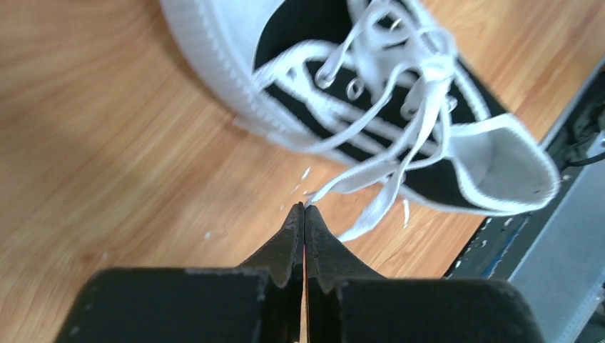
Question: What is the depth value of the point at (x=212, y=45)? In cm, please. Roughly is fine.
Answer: Roughly 12 cm.

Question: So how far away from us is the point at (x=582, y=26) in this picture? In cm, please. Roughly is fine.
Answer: Roughly 31 cm.

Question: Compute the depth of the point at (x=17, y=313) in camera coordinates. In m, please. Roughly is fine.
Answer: Roughly 0.14 m.

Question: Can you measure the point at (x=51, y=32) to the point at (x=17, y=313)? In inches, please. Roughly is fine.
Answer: Roughly 5 in.

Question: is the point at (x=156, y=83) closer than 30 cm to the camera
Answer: Yes.

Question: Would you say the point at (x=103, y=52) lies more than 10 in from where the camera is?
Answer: No.

